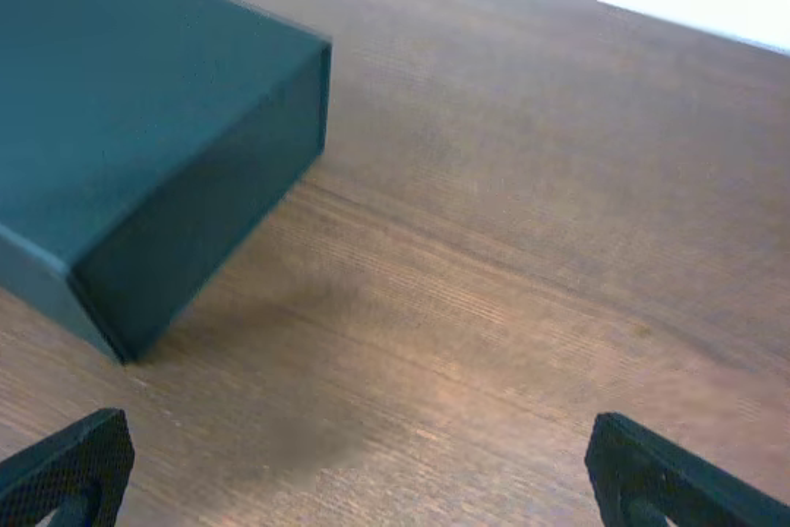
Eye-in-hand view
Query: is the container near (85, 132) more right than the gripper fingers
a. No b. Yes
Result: a
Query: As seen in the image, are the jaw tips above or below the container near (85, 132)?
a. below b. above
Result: a
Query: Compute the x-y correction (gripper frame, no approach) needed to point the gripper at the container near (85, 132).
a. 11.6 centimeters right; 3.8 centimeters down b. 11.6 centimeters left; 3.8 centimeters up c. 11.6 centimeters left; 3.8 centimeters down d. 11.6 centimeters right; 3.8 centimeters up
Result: b
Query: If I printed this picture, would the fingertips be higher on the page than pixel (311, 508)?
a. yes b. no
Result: a
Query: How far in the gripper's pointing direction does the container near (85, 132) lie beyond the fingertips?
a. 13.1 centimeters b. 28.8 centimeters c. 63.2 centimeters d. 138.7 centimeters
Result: a
